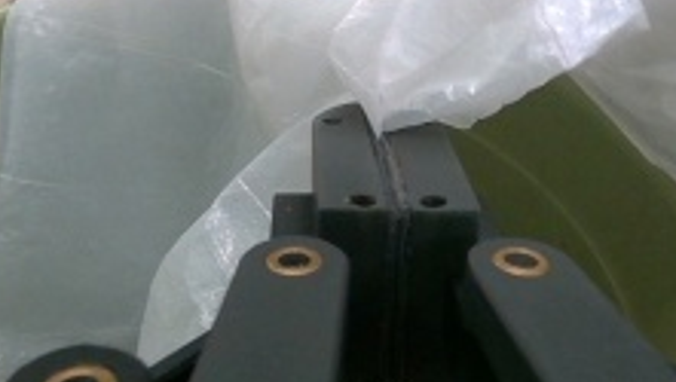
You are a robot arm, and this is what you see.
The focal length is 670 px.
Pick the nearer of point [90, 96] and point [442, 365]. Reply in plain English.
Point [90, 96] and point [442, 365] differ in depth, and the closer of them is point [442, 365].
Now find how far point [84, 50] is from point [594, 331]. Reply in plain English.
Measured in 3D, the distance from point [594, 331] to point [84, 50] is 0.158 m.
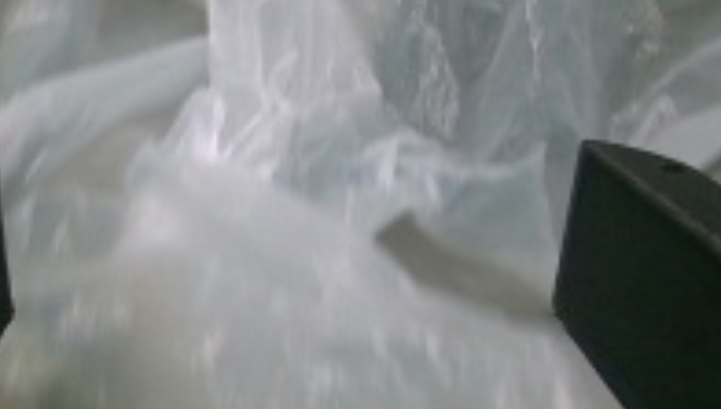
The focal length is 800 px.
Now find how far point [634, 359] is from point [711, 219]. Reply in plain English.
Measured in 3D, the distance from point [711, 219] to point [634, 359] is 0.020 m.
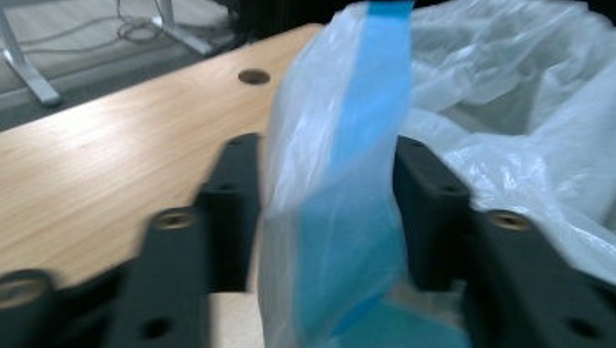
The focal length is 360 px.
Now find how far point [115, 207] is from point [280, 25]. Reply in plain English.
Measured in 3D, the distance from point [280, 25] to point [115, 207] is 1.509 m.
